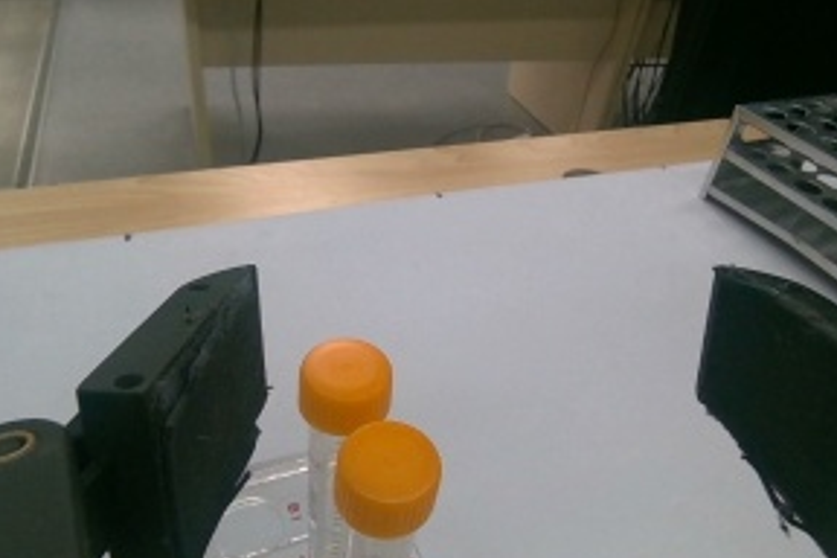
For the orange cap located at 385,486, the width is 20 mm.
